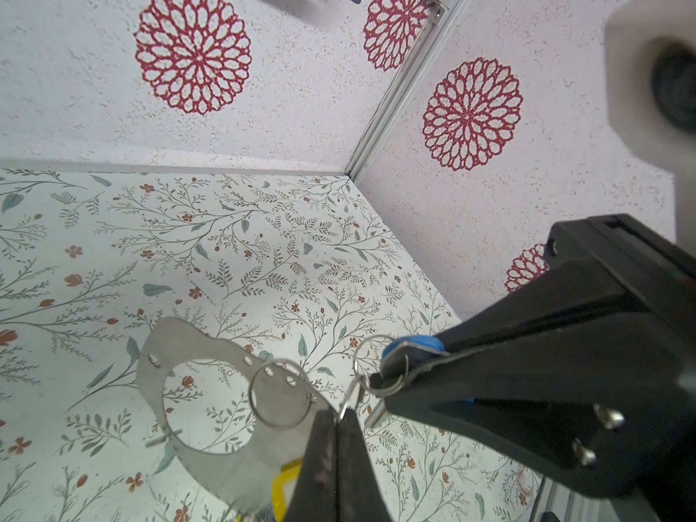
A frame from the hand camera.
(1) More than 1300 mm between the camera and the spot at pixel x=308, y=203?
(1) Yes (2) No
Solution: (2) No
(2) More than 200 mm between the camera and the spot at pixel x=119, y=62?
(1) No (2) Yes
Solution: (2) Yes
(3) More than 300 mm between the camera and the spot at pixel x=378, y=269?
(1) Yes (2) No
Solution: (1) Yes
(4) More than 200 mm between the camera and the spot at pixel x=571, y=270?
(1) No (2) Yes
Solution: (1) No
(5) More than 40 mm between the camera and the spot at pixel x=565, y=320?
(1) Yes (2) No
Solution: (1) Yes
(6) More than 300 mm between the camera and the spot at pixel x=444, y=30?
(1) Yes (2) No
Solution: (1) Yes
